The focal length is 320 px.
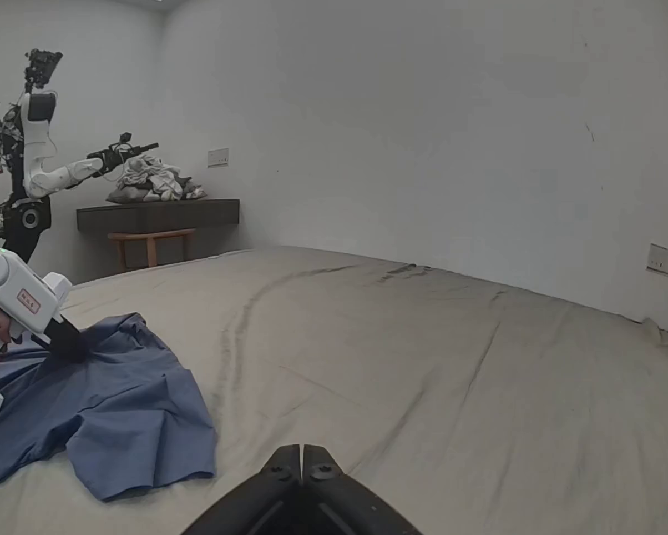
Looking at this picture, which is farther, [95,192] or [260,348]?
[95,192]

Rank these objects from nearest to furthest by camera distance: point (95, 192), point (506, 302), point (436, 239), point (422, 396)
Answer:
point (422, 396) < point (506, 302) < point (436, 239) < point (95, 192)

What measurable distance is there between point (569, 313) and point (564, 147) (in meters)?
0.582

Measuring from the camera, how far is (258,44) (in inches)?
56.11

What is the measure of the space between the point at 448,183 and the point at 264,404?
3.492 feet

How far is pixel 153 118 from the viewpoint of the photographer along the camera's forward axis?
76.16 inches

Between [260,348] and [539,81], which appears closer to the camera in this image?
[260,348]

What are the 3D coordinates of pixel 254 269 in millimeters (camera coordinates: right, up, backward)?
(-257, -2, -1000)

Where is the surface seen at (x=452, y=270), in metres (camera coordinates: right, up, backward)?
(0.457, -0.002, -1.169)

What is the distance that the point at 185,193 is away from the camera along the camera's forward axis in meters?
1.558

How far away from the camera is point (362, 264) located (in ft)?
3.870

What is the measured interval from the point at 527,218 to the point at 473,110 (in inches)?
17.23

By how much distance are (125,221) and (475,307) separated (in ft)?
4.677

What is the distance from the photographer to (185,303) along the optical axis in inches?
25.14

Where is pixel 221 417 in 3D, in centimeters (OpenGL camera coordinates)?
(-12.0, -15.8, -29.4)

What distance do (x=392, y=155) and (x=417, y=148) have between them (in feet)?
0.346

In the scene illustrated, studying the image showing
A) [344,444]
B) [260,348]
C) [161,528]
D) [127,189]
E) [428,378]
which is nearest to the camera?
[161,528]

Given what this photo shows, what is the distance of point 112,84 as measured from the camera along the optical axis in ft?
5.225

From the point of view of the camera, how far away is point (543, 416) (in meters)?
0.321

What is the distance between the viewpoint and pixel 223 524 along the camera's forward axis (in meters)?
0.053

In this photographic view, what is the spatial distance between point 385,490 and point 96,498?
24.7cm

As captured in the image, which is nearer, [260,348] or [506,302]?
[260,348]

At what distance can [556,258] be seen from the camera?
0.971m
